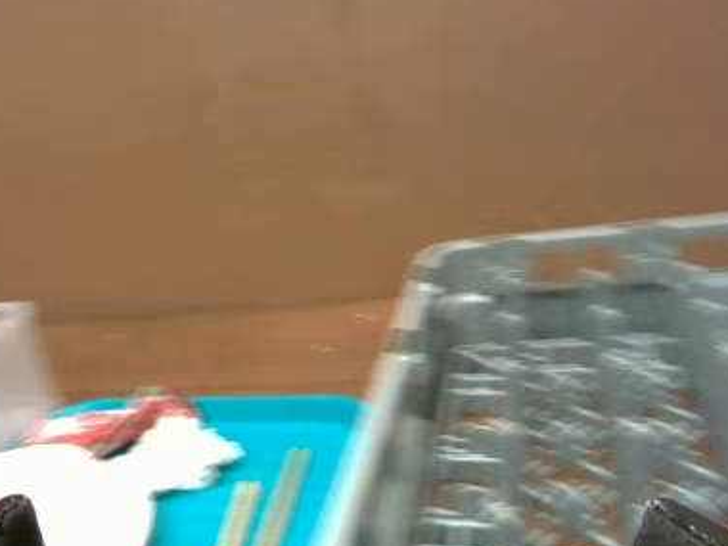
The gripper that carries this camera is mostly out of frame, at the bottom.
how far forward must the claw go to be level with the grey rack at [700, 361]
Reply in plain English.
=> The gripper's remaining advance to be level with the grey rack is 27.2 cm.
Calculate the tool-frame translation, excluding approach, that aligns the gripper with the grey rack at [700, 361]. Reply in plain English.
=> To center the grey rack at [700, 361] on the tool axis, the gripper moves 23.0 cm right and 12.6 cm down.
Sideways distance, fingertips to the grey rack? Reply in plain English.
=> I need to move sideways to line up with the grey rack, and the move is 23.0 cm right.
